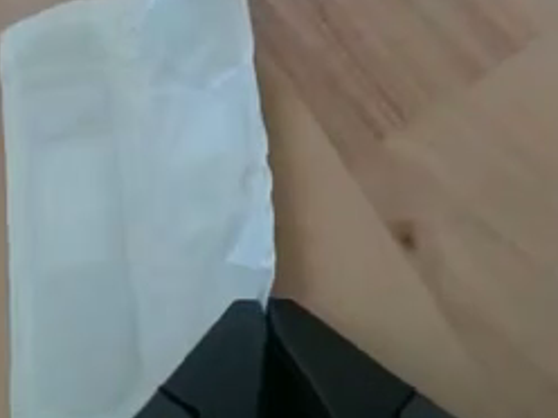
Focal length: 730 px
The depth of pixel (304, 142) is 11 cm.
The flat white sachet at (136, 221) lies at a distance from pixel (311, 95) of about 3 cm.
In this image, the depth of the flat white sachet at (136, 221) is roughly 11 cm.
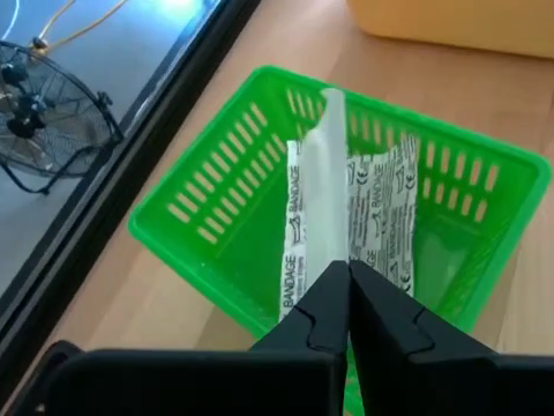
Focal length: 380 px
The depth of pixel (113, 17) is 231 cm.
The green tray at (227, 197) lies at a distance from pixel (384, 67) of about 14 cm.
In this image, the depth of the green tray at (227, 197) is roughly 22 cm.
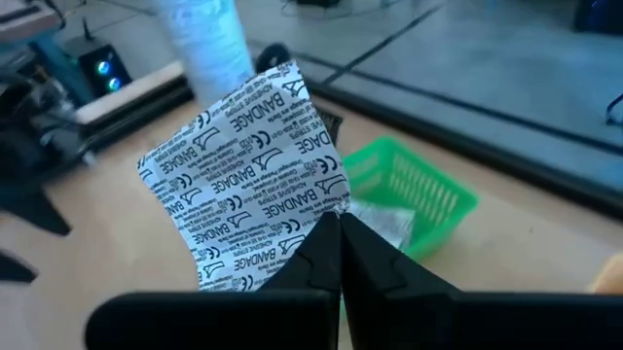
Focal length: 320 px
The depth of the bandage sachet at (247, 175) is 13 cm.
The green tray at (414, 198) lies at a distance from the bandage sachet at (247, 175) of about 23 cm.
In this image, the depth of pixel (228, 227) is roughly 14 cm.
